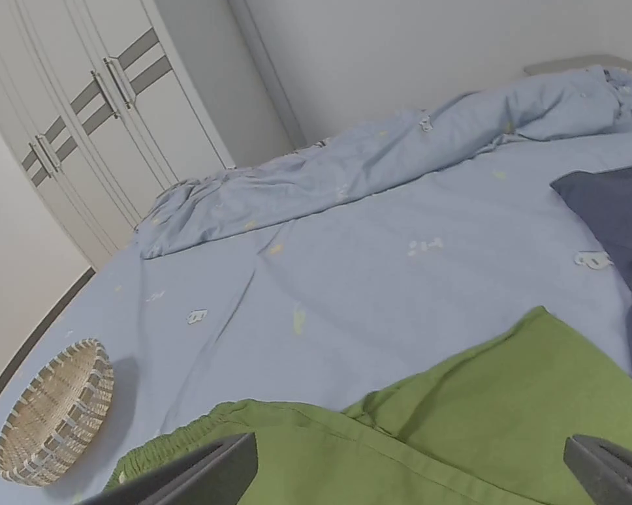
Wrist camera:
the surface at (154,53) z distance from camera: 119.5 cm.
the surface at (337,179) camera range: 72.1 cm.
the surface at (401,349) distance from the surface at (192,102): 130.2 cm.
farther one between the surface at (192,102) and the surface at (599,255): The surface at (192,102).
the surface at (389,55) observed depth: 138.4 cm.
the surface at (401,349) distance from viewpoint: 33.0 cm.
